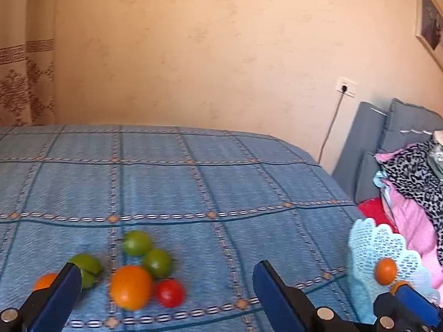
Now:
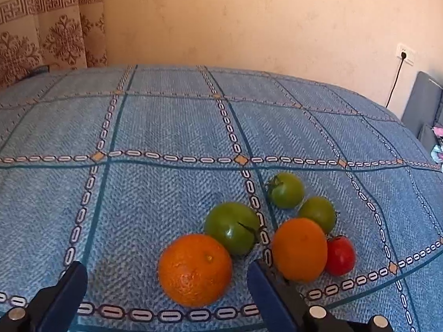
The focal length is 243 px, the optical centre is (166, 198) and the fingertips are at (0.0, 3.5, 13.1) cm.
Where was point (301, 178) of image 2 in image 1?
[161, 232]
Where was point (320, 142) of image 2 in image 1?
[195, 197]
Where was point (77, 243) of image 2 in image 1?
out of view
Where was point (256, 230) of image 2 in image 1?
[97, 273]
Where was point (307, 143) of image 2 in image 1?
[179, 199]
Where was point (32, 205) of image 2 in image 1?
out of view
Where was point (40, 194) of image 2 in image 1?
out of view
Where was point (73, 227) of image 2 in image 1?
out of view
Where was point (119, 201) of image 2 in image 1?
[21, 249]
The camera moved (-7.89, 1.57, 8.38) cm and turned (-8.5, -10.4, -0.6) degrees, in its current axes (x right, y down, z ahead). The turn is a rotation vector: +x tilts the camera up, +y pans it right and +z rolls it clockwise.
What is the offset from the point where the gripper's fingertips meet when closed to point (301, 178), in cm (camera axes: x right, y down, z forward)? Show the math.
In image 1: (161, 232)
Lens distortion: too large to triangulate
Depth by eye ≈ 19.8 cm
Right of the camera ≈ 12.4 cm
Down from the camera ≈ -1.8 cm
Offset = (right, down, depth) - fingertips = (12.4, -1.8, 19.8) - (0.0, 3.5, 13.1) = (12.4, -5.3, 6.7) cm
Between the fingers? no
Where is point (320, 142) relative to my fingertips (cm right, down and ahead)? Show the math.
In image 1: (195, 197)
Lens distortion: too large to triangulate
Depth by eye ≈ 23.6 cm
Right of the camera ≈ 18.0 cm
Down from the camera ≈ -6.6 cm
Offset = (right, down, depth) - fingertips = (18.0, -6.6, 23.6) - (0.0, 3.5, 13.1) = (18.0, -10.1, 10.5) cm
Between the fingers? no
